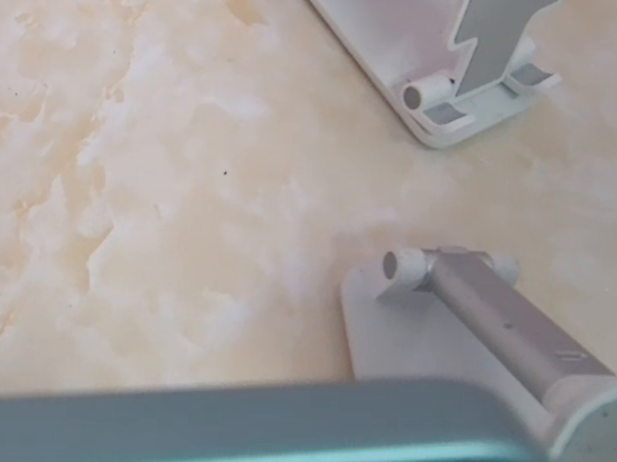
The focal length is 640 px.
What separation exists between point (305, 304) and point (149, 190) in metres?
0.070

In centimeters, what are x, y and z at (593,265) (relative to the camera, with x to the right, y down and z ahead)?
(10.4, 1.4, 30.2)

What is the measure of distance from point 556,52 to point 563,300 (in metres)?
0.125

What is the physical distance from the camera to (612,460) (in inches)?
6.43

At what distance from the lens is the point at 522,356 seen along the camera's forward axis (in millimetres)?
200

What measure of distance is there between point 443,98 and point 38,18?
17.1 centimetres

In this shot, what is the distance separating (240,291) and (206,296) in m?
0.013

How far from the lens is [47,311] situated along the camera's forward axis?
20.3 centimetres

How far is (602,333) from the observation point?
0.942 feet

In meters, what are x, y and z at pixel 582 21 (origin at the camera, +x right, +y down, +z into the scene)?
(0.123, -0.095, 0.375)

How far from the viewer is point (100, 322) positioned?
209mm

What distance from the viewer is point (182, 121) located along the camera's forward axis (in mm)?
259

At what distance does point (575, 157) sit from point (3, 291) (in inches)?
9.84

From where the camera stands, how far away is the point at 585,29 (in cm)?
37.3

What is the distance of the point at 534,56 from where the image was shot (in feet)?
1.061

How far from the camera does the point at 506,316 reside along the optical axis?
0.213 metres

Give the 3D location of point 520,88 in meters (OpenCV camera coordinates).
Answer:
(0.081, -0.056, 0.315)
